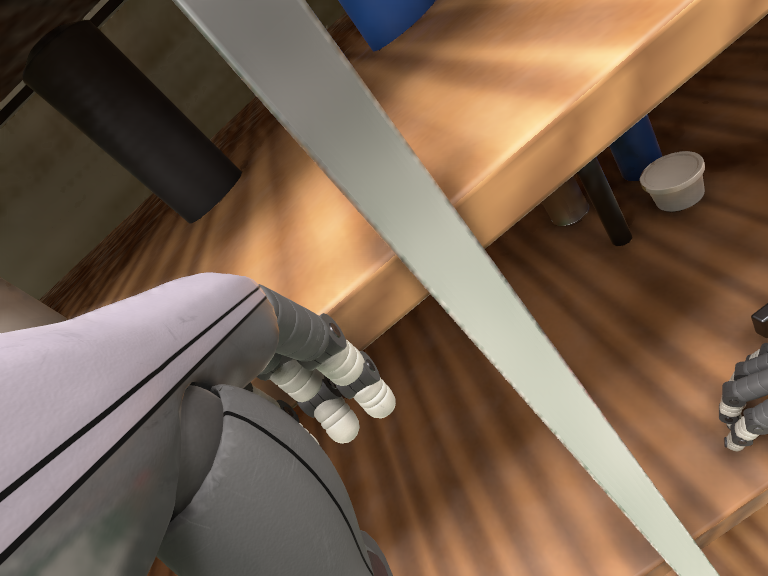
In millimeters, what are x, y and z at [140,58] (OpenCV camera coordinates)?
(-857, -807, 1575)

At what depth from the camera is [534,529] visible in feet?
1.527

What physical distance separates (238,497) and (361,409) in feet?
2.310

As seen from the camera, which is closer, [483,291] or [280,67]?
[280,67]

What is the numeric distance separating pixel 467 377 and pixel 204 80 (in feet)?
5.109

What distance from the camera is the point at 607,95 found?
0.177 metres

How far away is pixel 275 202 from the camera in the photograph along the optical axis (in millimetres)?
352

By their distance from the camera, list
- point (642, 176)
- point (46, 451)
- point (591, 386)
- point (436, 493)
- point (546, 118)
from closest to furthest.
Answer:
point (46, 451) → point (546, 118) → point (591, 386) → point (436, 493) → point (642, 176)

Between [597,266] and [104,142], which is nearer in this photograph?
[104,142]

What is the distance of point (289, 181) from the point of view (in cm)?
36.8

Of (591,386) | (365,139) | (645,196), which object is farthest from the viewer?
(645,196)

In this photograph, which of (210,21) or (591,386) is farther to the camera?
(591,386)

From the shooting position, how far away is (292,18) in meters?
0.133

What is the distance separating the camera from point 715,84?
2.398 feet

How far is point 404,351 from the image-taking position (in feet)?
2.558

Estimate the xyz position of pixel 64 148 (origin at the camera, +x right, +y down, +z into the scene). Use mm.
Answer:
(-1167, -510, 1635)

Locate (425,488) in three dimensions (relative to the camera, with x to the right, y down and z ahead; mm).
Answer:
(54, 259, 577)

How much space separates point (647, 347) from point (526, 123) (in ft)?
1.429

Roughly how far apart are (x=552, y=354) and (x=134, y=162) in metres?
0.459

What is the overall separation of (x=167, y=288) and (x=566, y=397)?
0.712 feet

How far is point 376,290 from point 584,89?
0.374 feet

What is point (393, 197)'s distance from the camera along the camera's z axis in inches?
6.58

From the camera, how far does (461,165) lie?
195 millimetres
